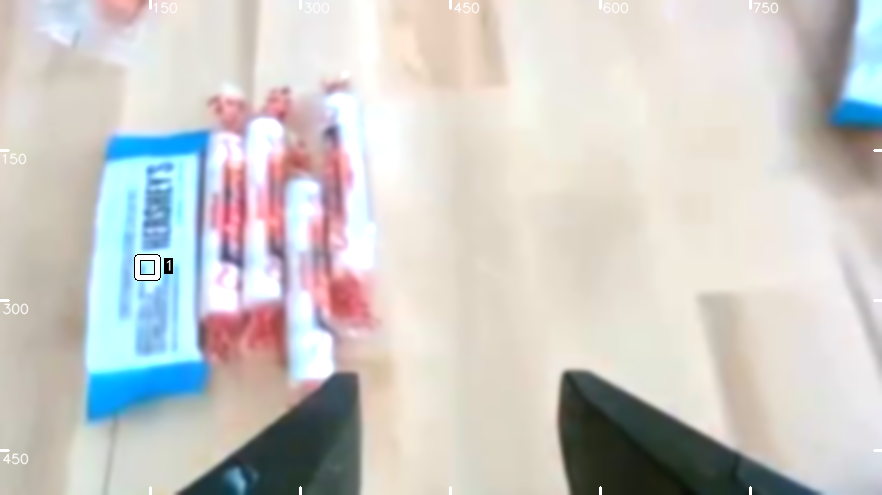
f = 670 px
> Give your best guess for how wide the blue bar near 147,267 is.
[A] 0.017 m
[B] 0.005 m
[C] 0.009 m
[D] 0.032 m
D
